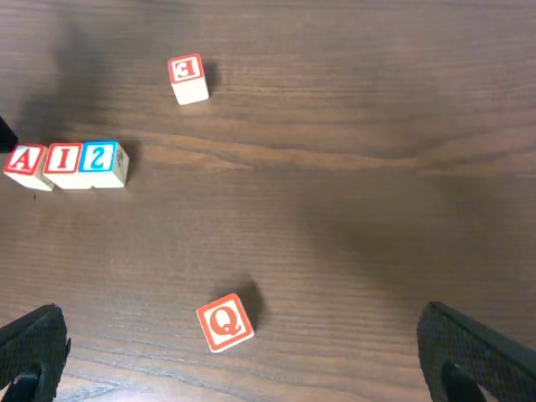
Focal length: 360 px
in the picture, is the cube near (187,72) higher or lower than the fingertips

higher

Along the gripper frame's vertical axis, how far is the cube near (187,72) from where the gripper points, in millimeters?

up by 40 mm

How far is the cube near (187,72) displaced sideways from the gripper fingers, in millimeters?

left by 46 mm

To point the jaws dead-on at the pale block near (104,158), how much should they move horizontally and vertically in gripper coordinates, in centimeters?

left by 11.0 cm; down by 2.2 cm

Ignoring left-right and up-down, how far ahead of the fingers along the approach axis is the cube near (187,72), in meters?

0.271 m

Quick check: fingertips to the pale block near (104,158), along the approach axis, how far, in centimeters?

21.3 cm

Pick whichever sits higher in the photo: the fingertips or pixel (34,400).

the fingertips

